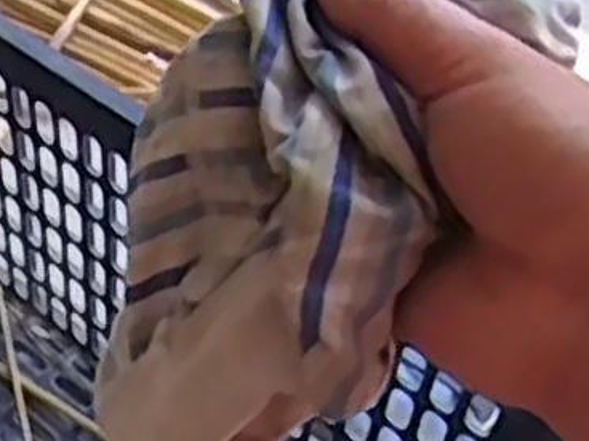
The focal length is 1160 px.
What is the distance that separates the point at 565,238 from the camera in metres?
0.25

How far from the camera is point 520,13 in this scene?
0.29 m

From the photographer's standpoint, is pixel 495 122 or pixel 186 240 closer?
pixel 495 122

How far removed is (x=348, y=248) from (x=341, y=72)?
0.146 feet

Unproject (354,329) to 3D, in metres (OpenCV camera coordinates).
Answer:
(0.014, 0.025, 0.274)

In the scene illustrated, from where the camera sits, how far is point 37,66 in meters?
0.66

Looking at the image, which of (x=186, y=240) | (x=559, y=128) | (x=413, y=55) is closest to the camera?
(x=559, y=128)

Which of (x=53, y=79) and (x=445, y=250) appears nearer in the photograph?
(x=445, y=250)

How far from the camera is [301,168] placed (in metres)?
0.28

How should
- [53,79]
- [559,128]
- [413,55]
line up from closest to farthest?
[559,128] < [413,55] < [53,79]

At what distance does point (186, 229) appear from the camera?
1.037 feet

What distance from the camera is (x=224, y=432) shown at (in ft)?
0.98

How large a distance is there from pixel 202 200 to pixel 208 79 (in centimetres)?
3.3

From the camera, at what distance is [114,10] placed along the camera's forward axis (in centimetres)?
107.5

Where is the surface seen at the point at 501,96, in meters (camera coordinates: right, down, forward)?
(0.046, -0.028, 0.263)

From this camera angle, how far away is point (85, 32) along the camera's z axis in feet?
3.48

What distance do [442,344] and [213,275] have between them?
6.3cm

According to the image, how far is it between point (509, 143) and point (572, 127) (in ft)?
0.04

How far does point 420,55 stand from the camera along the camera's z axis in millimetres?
282

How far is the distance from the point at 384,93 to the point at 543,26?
0.04 m

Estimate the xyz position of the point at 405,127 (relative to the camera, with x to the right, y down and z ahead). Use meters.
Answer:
(0.027, -0.023, 0.283)

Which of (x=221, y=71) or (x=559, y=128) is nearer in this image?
(x=559, y=128)
